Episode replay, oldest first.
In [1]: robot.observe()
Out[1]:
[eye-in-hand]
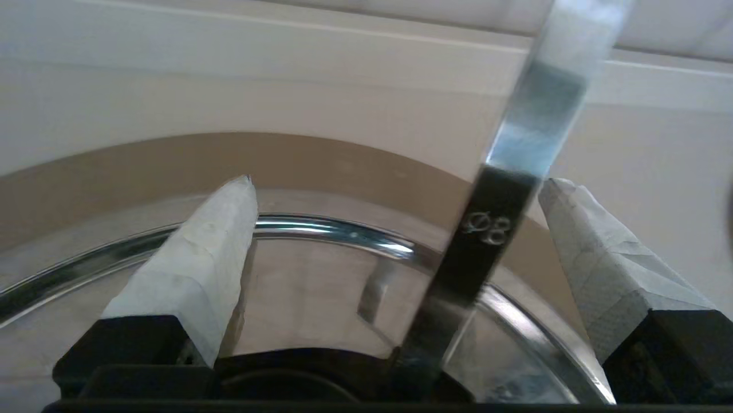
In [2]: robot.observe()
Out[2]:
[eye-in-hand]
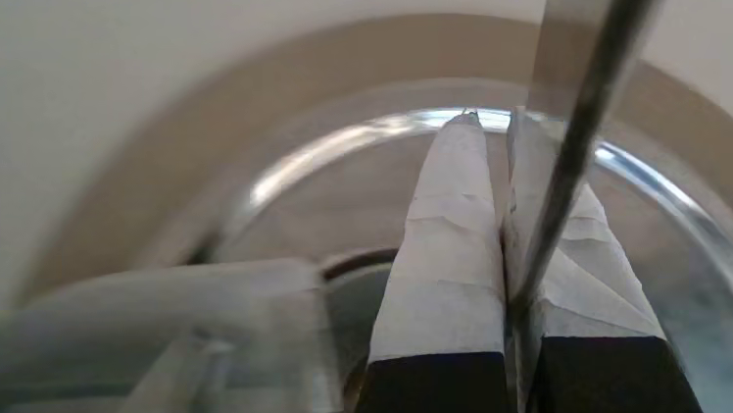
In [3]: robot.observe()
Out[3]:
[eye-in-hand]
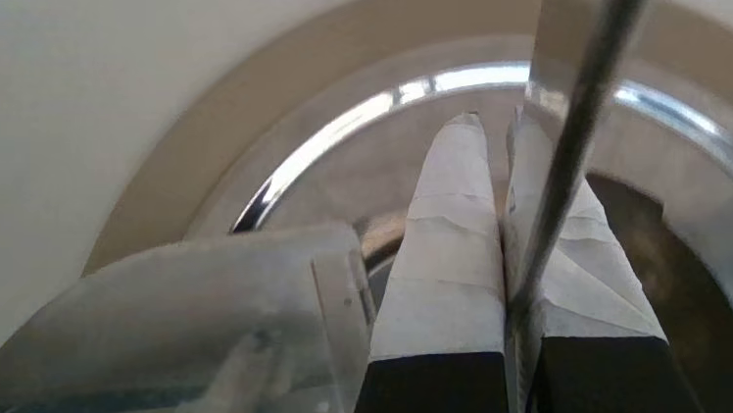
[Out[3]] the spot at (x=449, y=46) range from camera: 9.7 inches
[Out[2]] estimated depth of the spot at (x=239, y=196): 9.1 inches
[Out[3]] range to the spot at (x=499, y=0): 10.2 inches
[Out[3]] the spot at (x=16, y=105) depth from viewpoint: 10.1 inches
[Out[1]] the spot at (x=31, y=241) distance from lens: 4.8 inches
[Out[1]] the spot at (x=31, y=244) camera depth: 4.8 inches
